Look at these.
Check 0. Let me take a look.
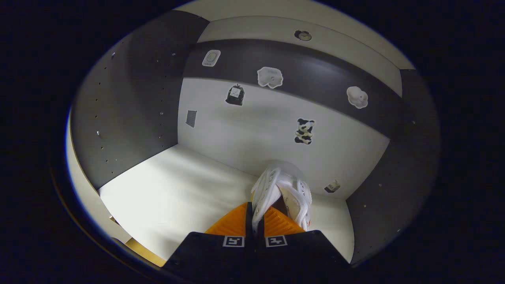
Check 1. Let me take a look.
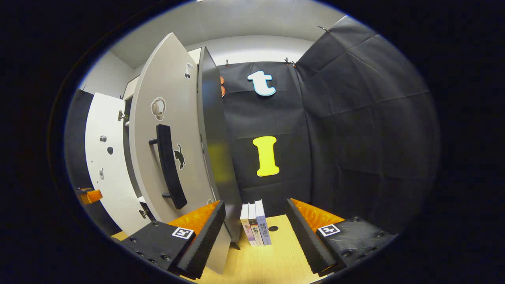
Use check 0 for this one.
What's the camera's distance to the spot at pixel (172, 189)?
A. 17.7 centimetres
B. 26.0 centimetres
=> A
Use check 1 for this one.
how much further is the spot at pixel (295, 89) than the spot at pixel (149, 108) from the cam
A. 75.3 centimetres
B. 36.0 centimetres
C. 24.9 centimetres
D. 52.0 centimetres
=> A
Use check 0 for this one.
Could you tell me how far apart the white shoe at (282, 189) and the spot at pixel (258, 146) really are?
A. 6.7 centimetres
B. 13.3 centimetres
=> B
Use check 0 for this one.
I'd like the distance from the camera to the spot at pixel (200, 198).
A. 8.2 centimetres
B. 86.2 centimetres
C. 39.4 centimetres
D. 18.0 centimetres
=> D
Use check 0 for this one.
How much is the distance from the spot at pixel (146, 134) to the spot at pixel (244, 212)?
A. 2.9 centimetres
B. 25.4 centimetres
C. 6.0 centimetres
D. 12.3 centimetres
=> B
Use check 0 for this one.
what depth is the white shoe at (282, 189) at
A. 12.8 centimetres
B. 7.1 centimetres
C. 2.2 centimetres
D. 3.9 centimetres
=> A
